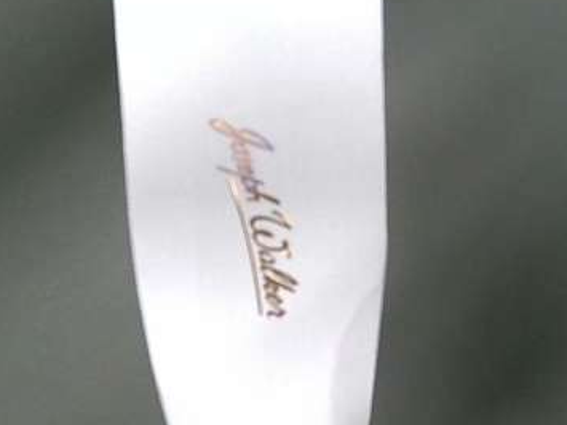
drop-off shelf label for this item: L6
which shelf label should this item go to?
it should go to shelf L6.
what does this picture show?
a white strip-like object with the name joseph walker in shiny script on it, against a plain dark grey-green background.
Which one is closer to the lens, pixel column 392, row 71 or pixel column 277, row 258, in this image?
pixel column 277, row 258
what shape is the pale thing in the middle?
it's a long upright strip that narrows toward the bottom.
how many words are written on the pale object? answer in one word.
two
